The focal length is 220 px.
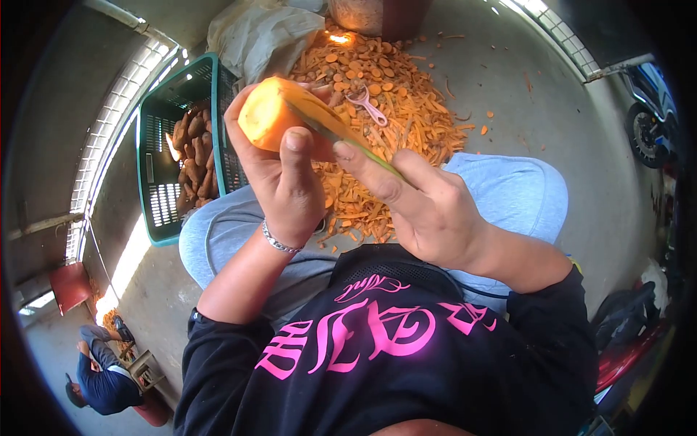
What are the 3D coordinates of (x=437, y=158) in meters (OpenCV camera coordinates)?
(0.265, -0.182, 0.619)

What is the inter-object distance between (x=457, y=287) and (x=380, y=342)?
19.5 cm

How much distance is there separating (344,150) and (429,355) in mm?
181

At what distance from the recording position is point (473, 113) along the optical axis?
0.667 metres

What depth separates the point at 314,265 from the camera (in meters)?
0.390

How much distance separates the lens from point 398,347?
0.180m

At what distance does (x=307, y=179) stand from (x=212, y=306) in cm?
21.9

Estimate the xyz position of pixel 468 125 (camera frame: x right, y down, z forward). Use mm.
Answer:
(428, -336, 675)

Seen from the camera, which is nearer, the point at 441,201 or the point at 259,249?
the point at 441,201

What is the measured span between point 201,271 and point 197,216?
91 millimetres

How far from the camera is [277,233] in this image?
0.620ft

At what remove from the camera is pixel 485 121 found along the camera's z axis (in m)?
0.670

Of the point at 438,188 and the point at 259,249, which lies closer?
the point at 438,188

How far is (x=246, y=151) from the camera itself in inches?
5.62

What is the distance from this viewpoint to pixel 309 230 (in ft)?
0.617

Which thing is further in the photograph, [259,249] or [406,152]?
[259,249]

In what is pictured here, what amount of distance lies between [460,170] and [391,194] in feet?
1.536

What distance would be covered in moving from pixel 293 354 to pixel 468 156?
2.037ft

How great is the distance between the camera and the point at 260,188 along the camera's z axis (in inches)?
6.07

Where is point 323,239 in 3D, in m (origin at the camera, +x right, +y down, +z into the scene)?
(-0.089, 0.069, 0.746)

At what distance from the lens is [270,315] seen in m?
0.320
